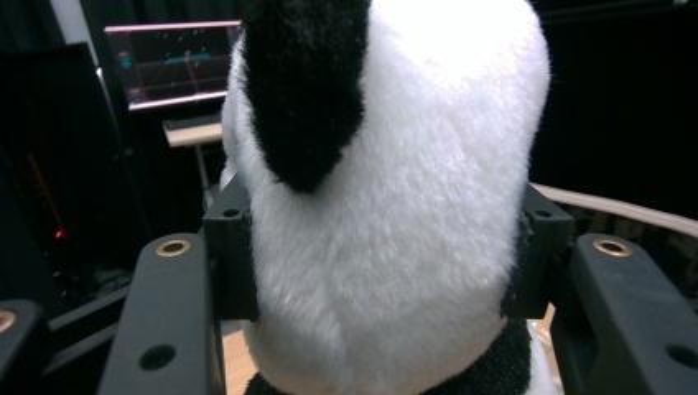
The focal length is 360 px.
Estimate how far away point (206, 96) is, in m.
1.753
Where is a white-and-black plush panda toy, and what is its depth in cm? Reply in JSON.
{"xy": [384, 106], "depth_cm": 6.7}
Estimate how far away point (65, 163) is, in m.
1.569
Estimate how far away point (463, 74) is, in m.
0.069
